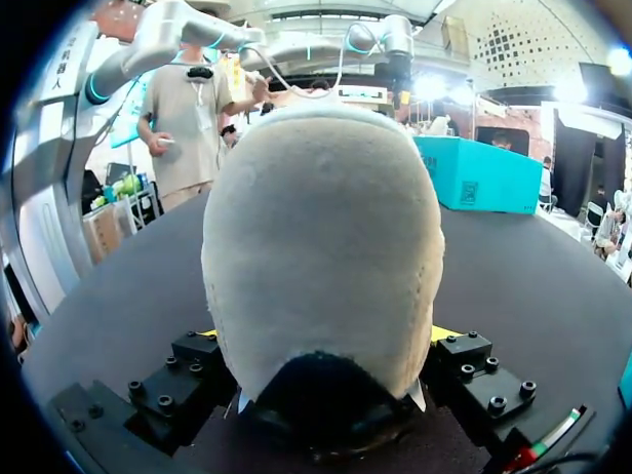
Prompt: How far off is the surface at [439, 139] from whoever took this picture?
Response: 36 cm

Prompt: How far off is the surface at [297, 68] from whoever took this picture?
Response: 398 cm

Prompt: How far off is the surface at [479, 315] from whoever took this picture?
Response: 12 cm

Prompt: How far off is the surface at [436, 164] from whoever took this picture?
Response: 39 cm

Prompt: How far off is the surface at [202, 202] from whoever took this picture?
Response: 50 cm

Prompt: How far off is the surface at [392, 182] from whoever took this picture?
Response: 5 cm

